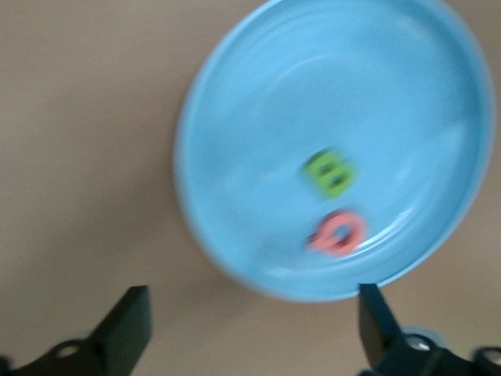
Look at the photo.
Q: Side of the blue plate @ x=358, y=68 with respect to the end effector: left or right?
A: For the blue plate @ x=358, y=68, it's right.
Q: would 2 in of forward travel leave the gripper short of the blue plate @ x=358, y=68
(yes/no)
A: Yes
